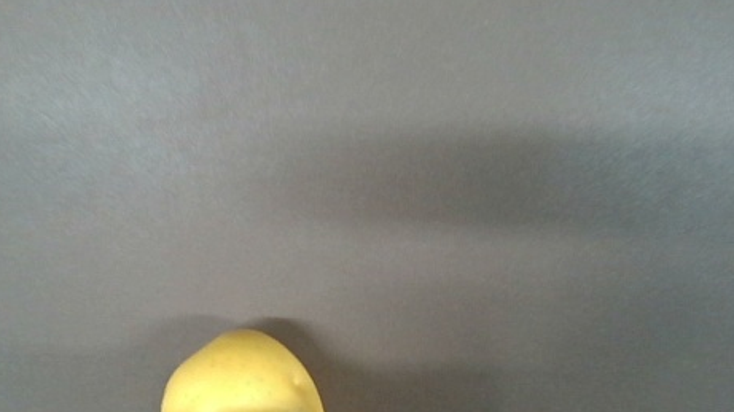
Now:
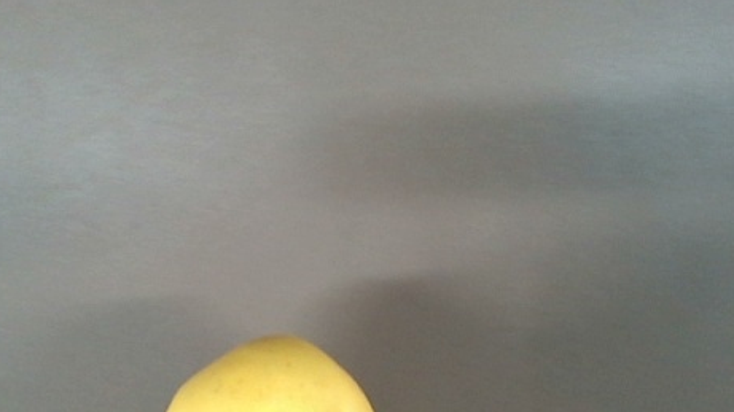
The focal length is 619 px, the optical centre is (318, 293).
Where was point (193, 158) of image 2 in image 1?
[403, 134]
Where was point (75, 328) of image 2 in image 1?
[238, 301]
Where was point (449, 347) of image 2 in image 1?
[638, 369]
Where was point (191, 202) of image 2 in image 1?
[392, 182]
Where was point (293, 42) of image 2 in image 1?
[536, 23]
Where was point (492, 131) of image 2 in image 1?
[730, 146]
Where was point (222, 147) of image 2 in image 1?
[436, 126]
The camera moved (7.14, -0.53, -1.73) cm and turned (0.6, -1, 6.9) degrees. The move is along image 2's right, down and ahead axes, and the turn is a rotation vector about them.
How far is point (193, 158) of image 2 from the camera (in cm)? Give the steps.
Same point in image 1: (403, 134)
Lens distortion: small
Corrected for the turn = (403, 134) rotated by (-0.6, 1, -6.9) degrees = (394, 131)
Parallax in x = 394 − 193 = 201 px
Pixels from centre = 394 − 318 = 76 px
Depth = (focal length × move right − pixels from centre × move ahead) / parallax = (619 × 7.14 − 76 × (-1.73)) / 201 = (4419.66 − (-131.48)) / 201 = 4551.14 / 201 = 22.6 cm
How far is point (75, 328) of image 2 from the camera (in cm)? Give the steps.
Same point in image 1: (238, 301)
Lens distortion: small
Corrected for the turn = (238, 301) rotated by (-0.6, 1, -6.9) degrees = (251, 316)
Parallax in x = 251 − 75 = 176 px
Pixels from centre = 251 − 318 = -67 px
Depth = (focal length × move right − pixels from centre × move ahead) / parallax = (619 × 7.14 − (-67) × (-1.73)) / 176 = (4419.66 − 115.91) / 176 = 4303.75 / 176 = 24.5 cm
